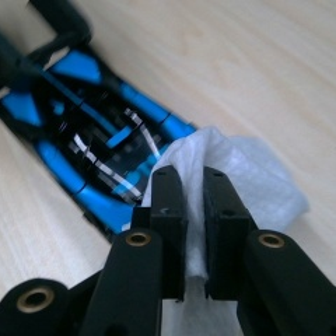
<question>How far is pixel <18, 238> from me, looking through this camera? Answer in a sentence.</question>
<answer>That's 147 mm.</answer>
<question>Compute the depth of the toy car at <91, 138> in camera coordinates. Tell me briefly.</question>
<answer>Estimated at 150 mm.</answer>
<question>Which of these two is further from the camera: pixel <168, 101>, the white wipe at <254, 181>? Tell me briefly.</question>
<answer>Pixel <168, 101>, I'd say.</answer>
